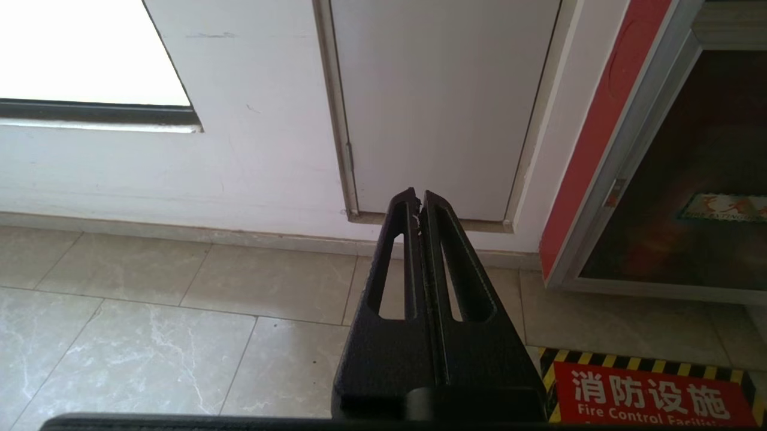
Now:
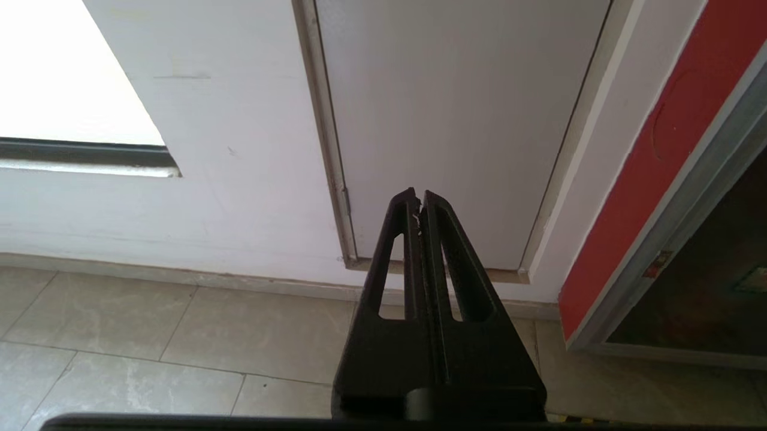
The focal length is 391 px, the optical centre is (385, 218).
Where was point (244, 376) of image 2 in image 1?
[256, 318]
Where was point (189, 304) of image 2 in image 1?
[205, 259]
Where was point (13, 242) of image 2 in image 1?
[43, 203]
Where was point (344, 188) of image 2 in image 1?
[348, 142]
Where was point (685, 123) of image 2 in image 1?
[630, 64]
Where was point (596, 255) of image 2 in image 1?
[567, 195]
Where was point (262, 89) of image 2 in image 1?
[279, 47]
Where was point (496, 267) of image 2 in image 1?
[483, 219]
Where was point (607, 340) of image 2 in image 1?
[579, 275]
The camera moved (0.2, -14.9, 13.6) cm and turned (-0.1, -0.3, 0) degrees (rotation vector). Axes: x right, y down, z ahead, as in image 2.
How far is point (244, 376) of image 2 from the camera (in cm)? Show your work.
Same point in image 1: (256, 318)
Lens distortion: small
Corrected for the turn = (256, 318) rotated by (0.1, 0.3, 0) degrees = (258, 317)
Disparity in y = 317 - 376 = -59 px
Pixels from centre = 317 - 218 = 99 px
Depth = (focal length · move down - pixels from centre · move ahead) / disparity = (391 · (-14.9) - 99 · 13.6) / (-59) = (-5825.9 - 1346.4) / (-59) = -7172.3 / (-59) = 121.6 cm
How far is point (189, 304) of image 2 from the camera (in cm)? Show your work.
Same point in image 1: (205, 259)
Lens distortion: small
Corrected for the turn = (205, 259) rotated by (0.1, 0.3, 0) degrees = (208, 258)
Disparity in y = 258 - 304 = -46 px
Pixels from centre = 258 - 218 = 40 px
Depth = (focal length · move down - pixels from centre · move ahead) / disparity = (391 · (-14.9) - 40 · 13.6) / (-46) = (-5825.9 - 544) / (-46) = -6369.9 / (-46) = 138.5 cm
